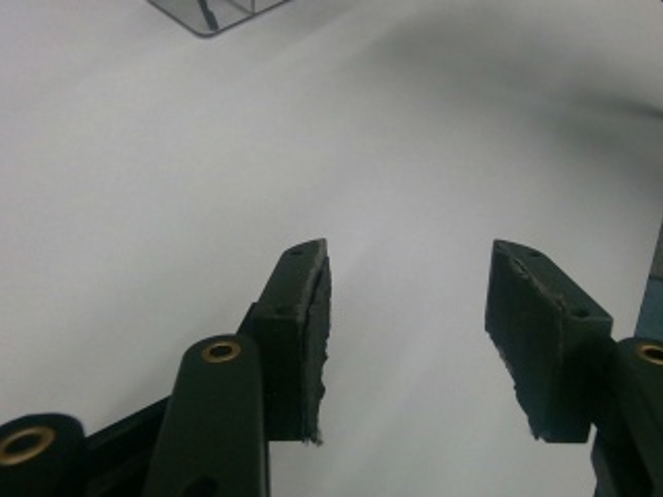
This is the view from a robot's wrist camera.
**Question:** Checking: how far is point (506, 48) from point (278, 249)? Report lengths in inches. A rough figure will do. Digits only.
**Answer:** 10

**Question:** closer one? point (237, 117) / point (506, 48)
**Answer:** point (237, 117)

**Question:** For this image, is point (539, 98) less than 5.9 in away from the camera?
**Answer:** Nope

